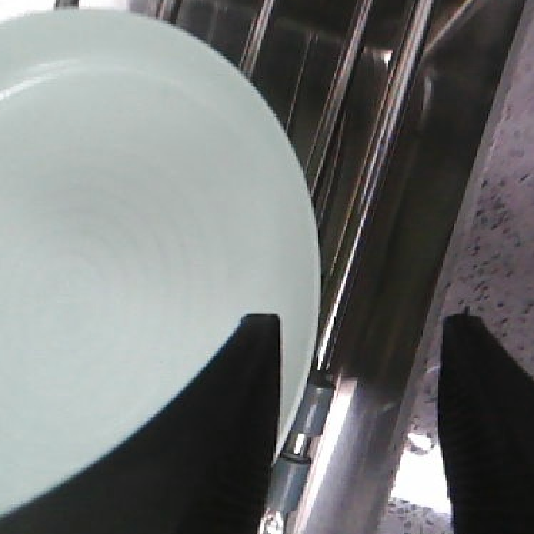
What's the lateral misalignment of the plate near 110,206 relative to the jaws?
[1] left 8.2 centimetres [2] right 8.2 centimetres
1
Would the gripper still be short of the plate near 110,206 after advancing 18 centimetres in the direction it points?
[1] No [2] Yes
1
